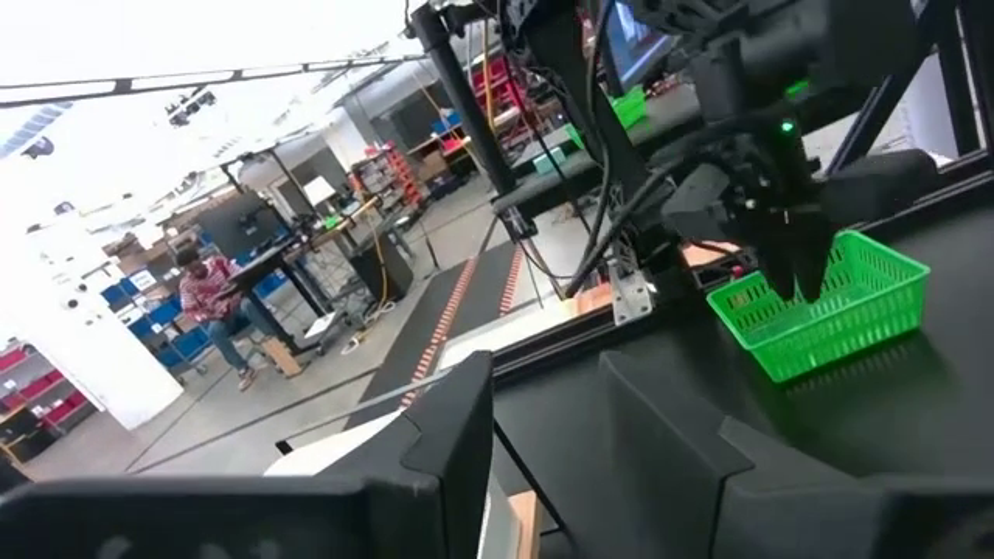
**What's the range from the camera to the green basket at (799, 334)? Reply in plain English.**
Looks like 42.0 centimetres.

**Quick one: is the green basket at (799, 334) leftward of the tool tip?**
no

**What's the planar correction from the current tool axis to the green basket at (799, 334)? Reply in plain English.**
The gripper should go 23.9 centimetres right and 12.8 centimetres down.

